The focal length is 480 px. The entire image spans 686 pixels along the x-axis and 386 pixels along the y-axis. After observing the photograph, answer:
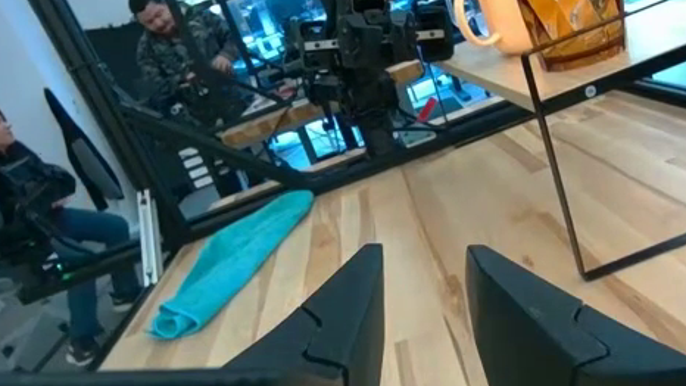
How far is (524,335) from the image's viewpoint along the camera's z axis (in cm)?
7.4

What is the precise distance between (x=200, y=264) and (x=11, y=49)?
12.248ft

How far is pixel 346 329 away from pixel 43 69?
426.2 cm

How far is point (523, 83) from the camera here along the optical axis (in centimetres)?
36.0

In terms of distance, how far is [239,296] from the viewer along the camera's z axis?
560 millimetres

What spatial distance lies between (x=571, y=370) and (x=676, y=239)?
37.2 centimetres

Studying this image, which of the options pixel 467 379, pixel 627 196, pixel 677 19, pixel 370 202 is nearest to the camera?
pixel 467 379

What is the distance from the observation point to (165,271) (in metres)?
0.733

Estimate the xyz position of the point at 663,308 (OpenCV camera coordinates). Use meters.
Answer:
(0.212, 0.077, 0.296)

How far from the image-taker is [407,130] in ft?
2.623

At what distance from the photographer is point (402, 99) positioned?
793mm

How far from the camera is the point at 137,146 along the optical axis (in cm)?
75.7

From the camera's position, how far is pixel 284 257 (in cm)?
60.9

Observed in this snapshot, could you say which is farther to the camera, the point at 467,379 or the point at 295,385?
the point at 467,379

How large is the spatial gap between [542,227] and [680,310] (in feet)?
0.525

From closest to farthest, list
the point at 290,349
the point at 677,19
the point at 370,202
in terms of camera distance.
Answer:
the point at 290,349 < the point at 677,19 < the point at 370,202

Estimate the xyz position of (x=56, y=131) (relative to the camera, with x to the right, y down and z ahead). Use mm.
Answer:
(-2083, -451, 3696)

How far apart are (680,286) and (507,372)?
305 millimetres

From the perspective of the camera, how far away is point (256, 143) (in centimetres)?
181.2

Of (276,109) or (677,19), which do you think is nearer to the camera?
(677,19)

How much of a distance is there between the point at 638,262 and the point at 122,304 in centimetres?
62.4

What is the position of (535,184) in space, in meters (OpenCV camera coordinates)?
(0.219, -0.009, 0.523)

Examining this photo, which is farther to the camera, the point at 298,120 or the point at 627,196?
the point at 298,120
